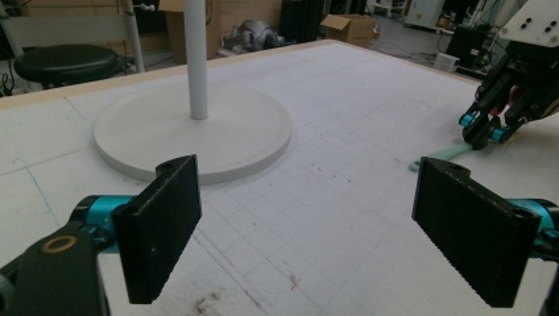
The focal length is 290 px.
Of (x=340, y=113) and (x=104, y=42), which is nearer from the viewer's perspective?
(x=340, y=113)

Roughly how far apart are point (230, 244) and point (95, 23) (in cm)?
195.2

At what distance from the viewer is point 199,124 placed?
0.315m

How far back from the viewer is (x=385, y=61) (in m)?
0.651

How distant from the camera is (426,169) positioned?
0.324ft

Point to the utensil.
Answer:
(444,154)

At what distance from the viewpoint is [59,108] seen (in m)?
0.334

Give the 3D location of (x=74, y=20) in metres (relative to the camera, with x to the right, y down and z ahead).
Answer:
(-1.136, -0.764, 1.570)

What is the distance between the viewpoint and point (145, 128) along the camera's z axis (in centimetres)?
29.8

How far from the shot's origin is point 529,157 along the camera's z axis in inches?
13.72

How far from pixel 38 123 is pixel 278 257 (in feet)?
0.985

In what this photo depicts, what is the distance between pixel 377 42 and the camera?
10.917ft

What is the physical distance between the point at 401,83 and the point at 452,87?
108 millimetres

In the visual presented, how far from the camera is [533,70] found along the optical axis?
0.319m

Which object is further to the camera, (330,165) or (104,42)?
(104,42)

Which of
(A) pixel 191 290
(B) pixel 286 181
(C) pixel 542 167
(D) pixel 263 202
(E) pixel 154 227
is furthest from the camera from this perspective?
(C) pixel 542 167

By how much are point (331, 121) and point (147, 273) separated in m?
0.331

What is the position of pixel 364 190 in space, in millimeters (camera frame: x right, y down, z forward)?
(79, 30, 267)
